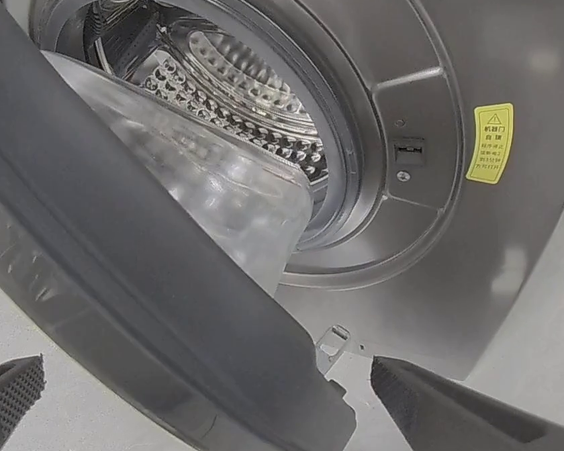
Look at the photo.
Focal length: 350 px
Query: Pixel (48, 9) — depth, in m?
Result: It's 0.192 meters away.
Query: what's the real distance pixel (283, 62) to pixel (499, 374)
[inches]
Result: About 22.4 inches.
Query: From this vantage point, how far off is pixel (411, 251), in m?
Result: 0.270 meters or so.
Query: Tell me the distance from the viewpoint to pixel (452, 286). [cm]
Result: It's 28.4 centimeters away.
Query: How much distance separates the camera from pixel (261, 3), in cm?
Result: I'd estimate 15.6 centimeters.
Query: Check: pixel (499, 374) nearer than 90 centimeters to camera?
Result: yes
